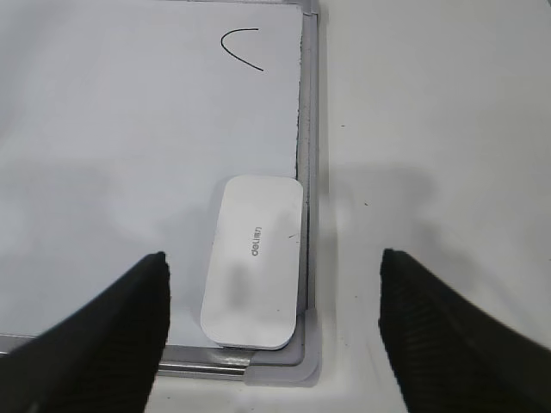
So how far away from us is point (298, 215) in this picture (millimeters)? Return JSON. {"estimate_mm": 317}
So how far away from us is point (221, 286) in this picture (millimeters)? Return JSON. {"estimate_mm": 284}
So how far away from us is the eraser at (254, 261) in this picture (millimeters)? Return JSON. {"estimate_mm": 293}
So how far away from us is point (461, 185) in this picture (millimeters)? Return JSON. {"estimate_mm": 378}
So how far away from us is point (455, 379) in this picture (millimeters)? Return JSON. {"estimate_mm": 77}
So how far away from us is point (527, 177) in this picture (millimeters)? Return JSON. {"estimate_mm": 383}
